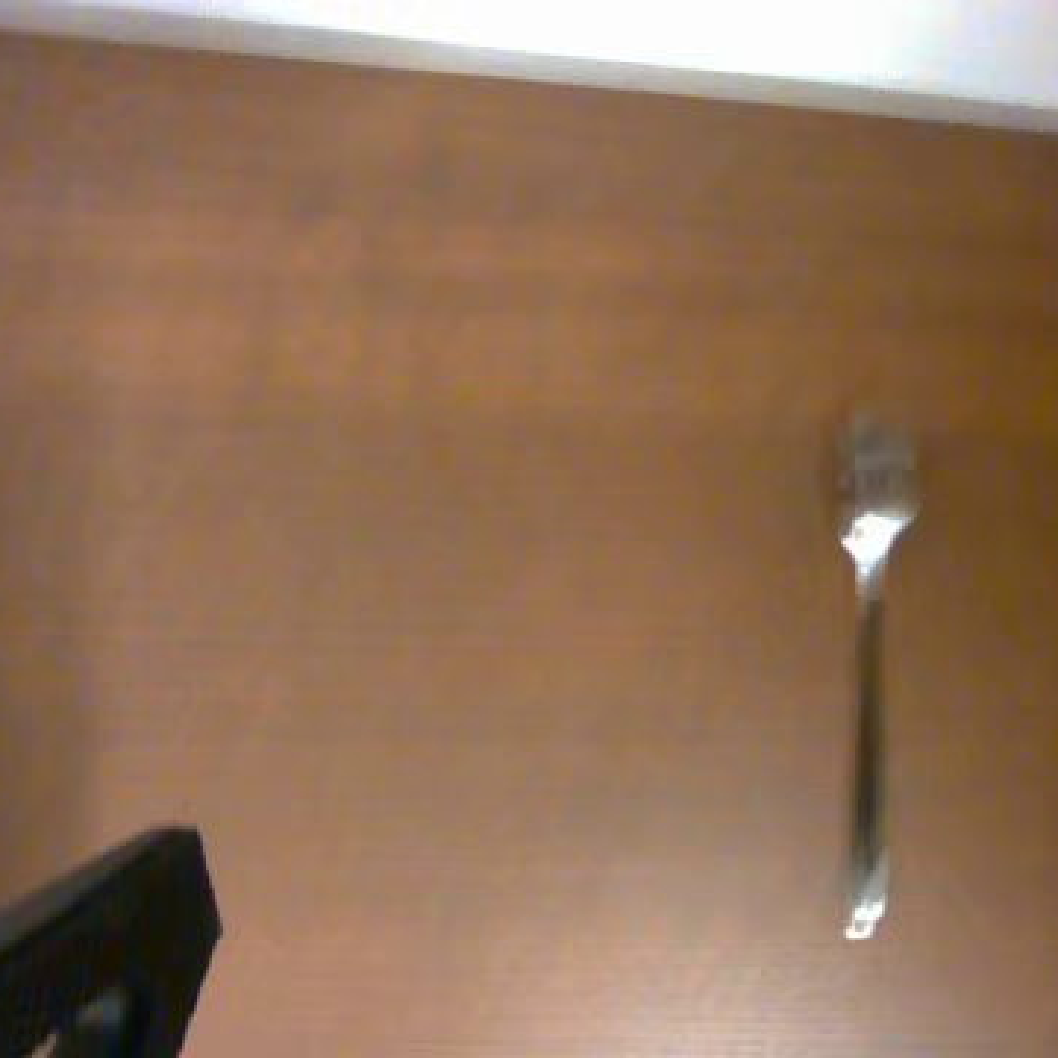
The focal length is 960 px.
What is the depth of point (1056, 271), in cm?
42.7
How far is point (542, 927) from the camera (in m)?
0.35
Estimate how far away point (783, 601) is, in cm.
38.3
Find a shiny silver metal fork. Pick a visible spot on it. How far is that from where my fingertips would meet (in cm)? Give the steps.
Where the fingertips would meet: pixel (656, 875), depth ~ 9.5 cm
Shiny silver metal fork: pixel (880, 454), depth ~ 39.4 cm
Ahead = object depth - fingertip depth = 39.4 - 9.5 = 29.9 cm
Right of the fingertips ~ 9.2 cm
Down from the fingertips ~ -6.4 cm
Total distance = sqrt(ahead**2 + right**2 + down**2) = sqrt(29.9**2 + 9.2**2 + (-6.4)**2) = 31.9 cm
